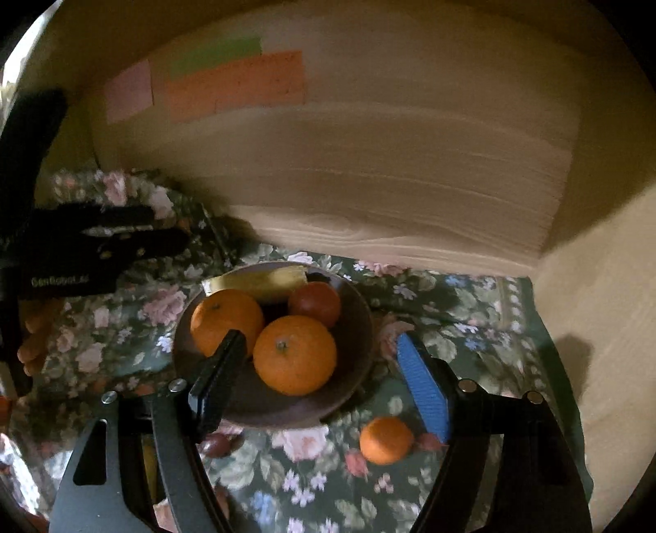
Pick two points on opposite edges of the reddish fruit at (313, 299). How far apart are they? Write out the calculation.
True size ≈ 4.5 cm
Endpoints: (292, 292), (340, 310)
Size in pixels = √((340 - 292)² + (310 - 292)²) = 51 px
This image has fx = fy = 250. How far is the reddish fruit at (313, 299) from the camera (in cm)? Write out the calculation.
Depth = focal length · true size / size in pixels = 250 · 4.5 / 51 = 22.1 cm
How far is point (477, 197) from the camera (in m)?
0.235
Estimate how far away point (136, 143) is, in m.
0.300
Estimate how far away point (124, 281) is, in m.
0.288
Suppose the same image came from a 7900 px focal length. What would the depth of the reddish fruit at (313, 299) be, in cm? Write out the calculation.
Depth = focal length · true size / size in pixels = 7900 · 4.5 / 51 = 697.1 cm
